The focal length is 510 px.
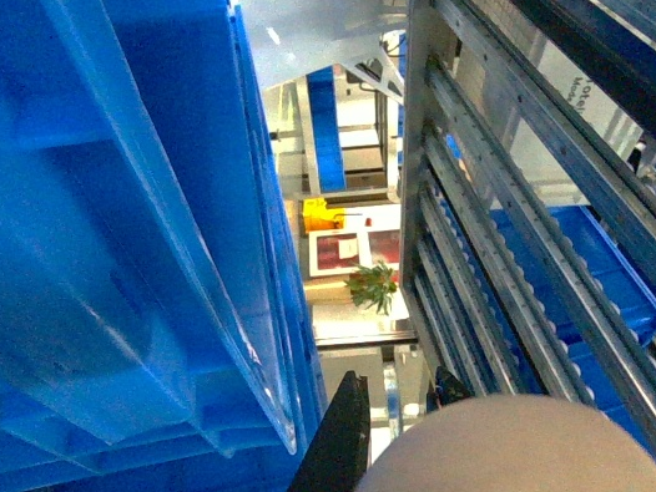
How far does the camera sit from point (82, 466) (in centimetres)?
16.5

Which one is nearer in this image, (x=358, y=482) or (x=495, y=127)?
(x=358, y=482)

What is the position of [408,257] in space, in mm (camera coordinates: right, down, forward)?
(190, 27, 1189)

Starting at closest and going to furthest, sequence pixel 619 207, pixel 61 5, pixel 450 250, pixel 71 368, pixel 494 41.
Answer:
pixel 61 5
pixel 71 368
pixel 619 207
pixel 494 41
pixel 450 250

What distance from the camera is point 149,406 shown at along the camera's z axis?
122 millimetres

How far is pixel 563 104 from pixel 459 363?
62.5 centimetres

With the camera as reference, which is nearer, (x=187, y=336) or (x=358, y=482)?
(x=358, y=482)

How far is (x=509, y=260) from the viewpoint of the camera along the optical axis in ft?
2.36

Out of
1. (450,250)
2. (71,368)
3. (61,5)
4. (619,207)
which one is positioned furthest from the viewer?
(450,250)

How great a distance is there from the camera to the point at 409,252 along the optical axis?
3.880 ft

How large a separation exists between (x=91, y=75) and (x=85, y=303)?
4.1cm

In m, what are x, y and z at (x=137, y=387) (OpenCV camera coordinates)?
(-0.043, 0.032, 0.114)

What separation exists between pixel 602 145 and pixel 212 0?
39.7 centimetres

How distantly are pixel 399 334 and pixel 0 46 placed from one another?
119.4 cm

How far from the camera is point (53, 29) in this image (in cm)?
7.6

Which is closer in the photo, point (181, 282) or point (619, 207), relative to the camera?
point (181, 282)

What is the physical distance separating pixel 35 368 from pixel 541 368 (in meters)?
0.63

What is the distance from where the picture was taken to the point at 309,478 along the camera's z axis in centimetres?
7.4

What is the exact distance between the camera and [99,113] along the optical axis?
7.3 centimetres

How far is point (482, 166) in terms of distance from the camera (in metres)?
0.72

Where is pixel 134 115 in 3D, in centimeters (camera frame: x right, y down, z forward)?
(-3.0, -2.0, 8.0)

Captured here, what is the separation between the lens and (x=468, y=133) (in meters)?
0.76
